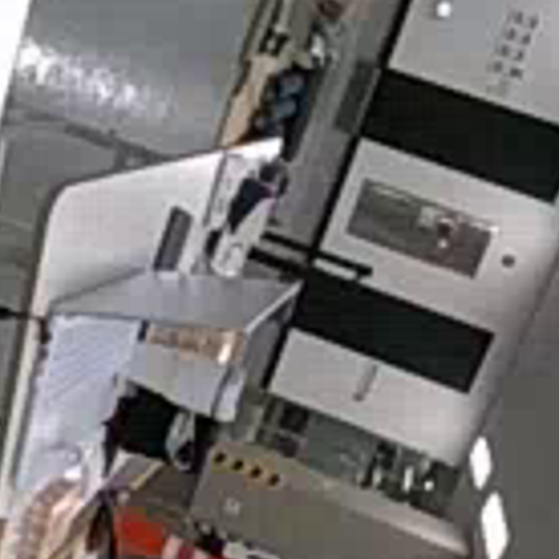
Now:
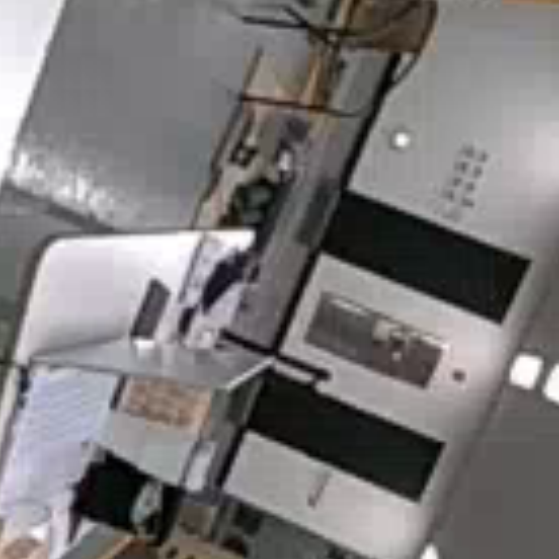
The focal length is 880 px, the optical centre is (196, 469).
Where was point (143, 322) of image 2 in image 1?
[166, 252]
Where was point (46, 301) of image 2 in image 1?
[61, 248]
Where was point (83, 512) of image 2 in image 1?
[117, 446]
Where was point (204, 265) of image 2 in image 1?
[227, 186]
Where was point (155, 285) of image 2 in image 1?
[177, 213]
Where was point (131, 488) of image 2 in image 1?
[164, 419]
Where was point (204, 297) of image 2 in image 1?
[230, 218]
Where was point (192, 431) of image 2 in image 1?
[222, 360]
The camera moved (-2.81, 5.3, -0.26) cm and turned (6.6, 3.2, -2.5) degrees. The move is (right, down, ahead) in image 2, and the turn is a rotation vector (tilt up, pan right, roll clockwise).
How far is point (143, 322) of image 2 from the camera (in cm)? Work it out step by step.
In image 1: (166, 252)
Lens distortion: small
Without the rotation = (166, 252) rotated by (-6.6, -3.2, 2.5) degrees = (125, 354)
Parallax in y = 354 - 322 = 32 px
Pixels from centre = 354 - 469 = -115 px
Depth = (focal length * move down - pixels from centre * move ahead) / parallax = (880 * 5.3 - (-115) * (-0.26)) / 32 = (4664 - 29.9) / 32 = 4634.1 / 32 = 144.8 cm
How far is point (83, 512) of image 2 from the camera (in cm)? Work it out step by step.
In image 1: (117, 446)
Lens distortion: small
Without the rotation = (117, 446) rotated by (-6.6, -3.2, 2.5) degrees = (66, 543)
Parallax in y = 543 - 512 = 31 px
Pixels from centre = 543 - 469 = 74 px
Depth = (focal length * move down - pixels from centre * move ahead) / parallax = (880 * 5.3 - 74 * (-0.26)) / 31 = (4664 - (-19.24)) / 31 = 4683.24 / 31 = 151.1 cm
